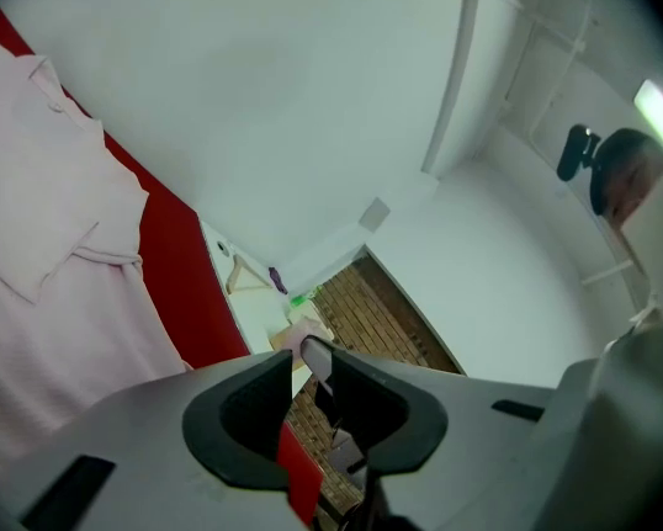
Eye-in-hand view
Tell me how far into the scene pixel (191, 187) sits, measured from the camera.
The camera is 0.44 m from pixel (191, 187).
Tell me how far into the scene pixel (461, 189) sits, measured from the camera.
The camera is 1.42 m from pixel (461, 189).
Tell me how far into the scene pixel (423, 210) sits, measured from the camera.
The camera is 1.38 m from pixel (423, 210).
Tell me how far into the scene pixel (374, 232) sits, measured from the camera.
The camera is 1.30 m from pixel (374, 232).
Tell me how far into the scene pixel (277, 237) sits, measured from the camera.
The camera is 0.92 m from pixel (277, 237).
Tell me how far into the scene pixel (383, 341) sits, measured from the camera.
The camera is 1.25 m from pixel (383, 341).
